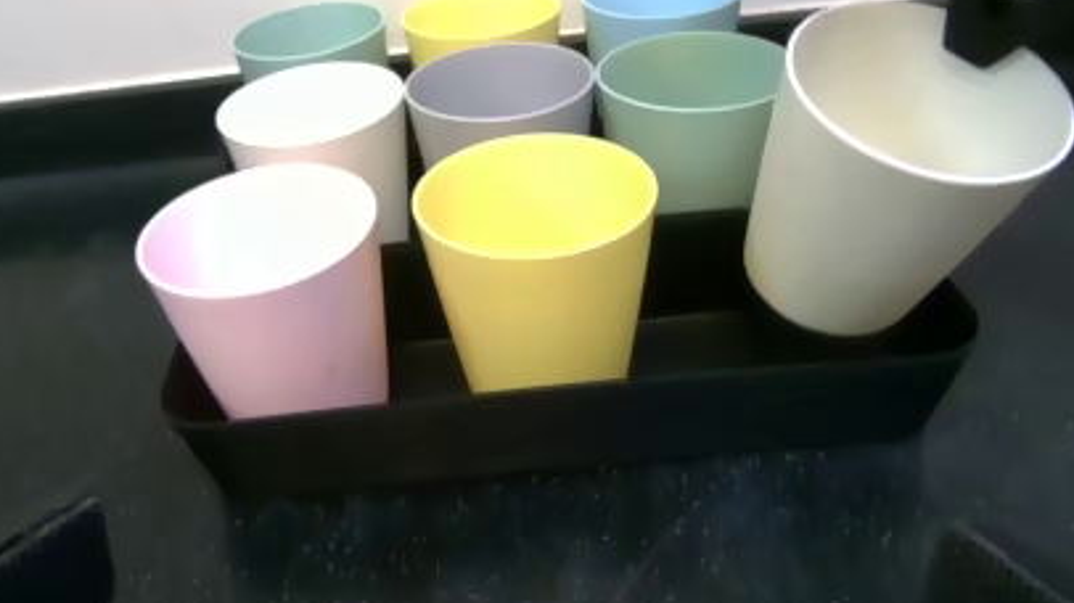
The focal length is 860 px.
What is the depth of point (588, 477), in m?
0.28
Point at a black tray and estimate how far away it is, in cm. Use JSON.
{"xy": [744, 384], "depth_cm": 26.2}
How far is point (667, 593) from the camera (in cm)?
24.7
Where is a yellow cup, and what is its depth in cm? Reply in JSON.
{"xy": [533, 202], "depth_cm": 29.8}
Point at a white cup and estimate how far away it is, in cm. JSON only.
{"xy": [916, 138], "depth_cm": 25.9}
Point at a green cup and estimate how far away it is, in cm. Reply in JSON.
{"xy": [686, 83], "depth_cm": 37.1}
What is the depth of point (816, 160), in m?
0.23
